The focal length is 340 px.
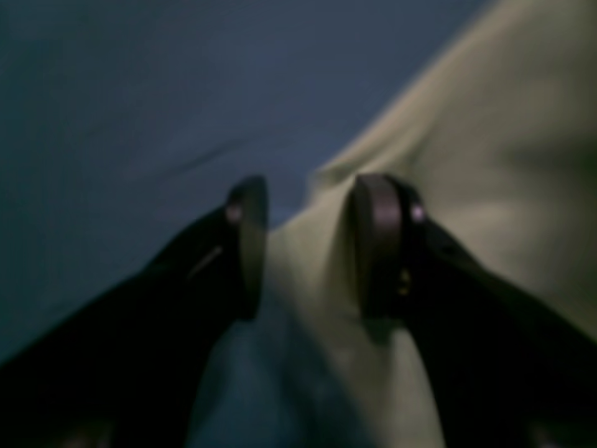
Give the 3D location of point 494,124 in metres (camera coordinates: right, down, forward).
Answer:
(0.073, -0.037, 0.121)

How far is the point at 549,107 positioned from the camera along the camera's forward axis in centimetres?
11.5

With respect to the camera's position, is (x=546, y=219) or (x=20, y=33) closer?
(x=546, y=219)

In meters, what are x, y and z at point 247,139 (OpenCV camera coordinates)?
(-0.022, -0.037, 0.153)

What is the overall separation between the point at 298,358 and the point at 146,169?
115 millimetres

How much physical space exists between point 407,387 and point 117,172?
168 mm

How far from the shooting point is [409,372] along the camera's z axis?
0.14m

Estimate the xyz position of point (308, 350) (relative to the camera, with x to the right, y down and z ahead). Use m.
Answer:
(0.005, 0.056, 0.149)

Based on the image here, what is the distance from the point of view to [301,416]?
0.498ft

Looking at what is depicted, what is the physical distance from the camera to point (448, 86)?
0.13m

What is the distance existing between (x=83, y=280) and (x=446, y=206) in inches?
7.23

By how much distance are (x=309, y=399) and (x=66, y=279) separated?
14.2 cm

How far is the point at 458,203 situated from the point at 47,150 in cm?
20.4

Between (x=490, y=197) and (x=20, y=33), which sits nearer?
(x=490, y=197)

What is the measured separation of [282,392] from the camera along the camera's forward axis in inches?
6.07

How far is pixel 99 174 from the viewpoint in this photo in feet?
0.58

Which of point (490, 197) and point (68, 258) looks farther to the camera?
point (68, 258)

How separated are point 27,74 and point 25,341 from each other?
14.7 centimetres

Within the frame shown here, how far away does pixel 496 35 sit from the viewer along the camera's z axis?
0.393 feet

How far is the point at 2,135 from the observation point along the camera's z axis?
0.639ft

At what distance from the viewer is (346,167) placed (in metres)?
0.14
